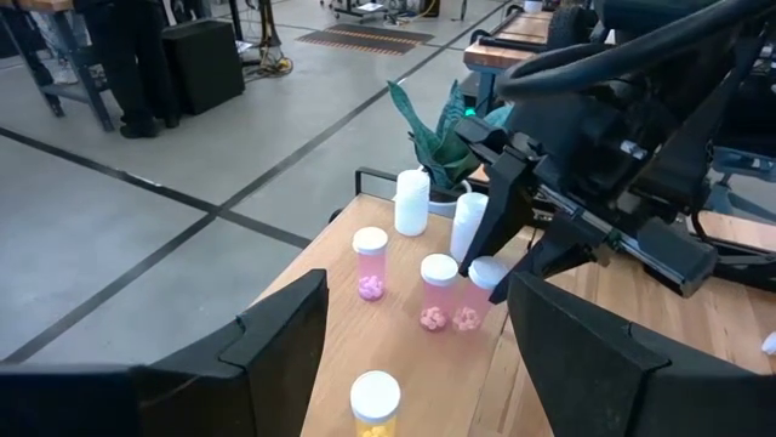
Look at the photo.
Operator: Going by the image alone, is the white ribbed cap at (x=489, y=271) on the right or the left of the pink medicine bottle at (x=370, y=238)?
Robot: right
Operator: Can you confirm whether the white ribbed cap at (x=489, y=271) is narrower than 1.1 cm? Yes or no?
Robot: No
